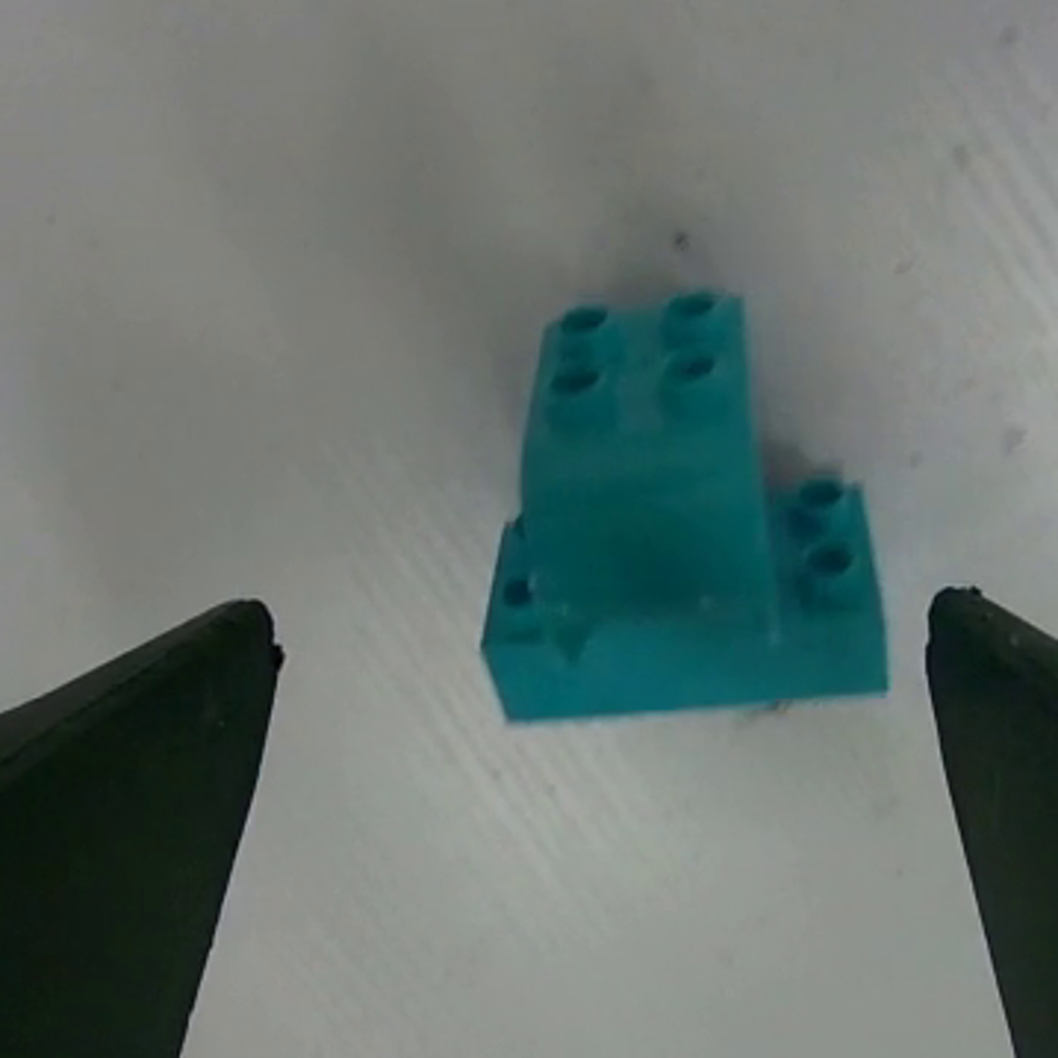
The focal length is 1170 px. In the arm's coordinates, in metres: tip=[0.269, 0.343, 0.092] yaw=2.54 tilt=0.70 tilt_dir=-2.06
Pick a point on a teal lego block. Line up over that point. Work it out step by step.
Teal lego block: pixel (664, 587)
Where the gripper would land: (610, 594)
Gap right in the image ≈ 0.007 m
Gap up in the image ≈ 0.001 m
Image right, in the arm's axes = (cos(yaw), sin(yaw)) = (cos(2.54), sin(2.54)) = (-0.824, 0.566)
Image up, in the arm's axes = (-sin(yaw), cos(yaw)) = (-0.566, -0.824)
Move = gap right × image right + gap up × image up = 0.007 × (-0.824, 0.566) + 0.001 × (-0.566, -0.824) = (-0.006, 0.003) m
New position = tip + move = (0.269, 0.343) + (-0.006, 0.003) = (0.263, 0.346) m
Length of the move = √((-0.006)² + 0.003²) = 0.007 m
Lined up before the move (within 0.02 m)? 0.007 < 0.02, so yes
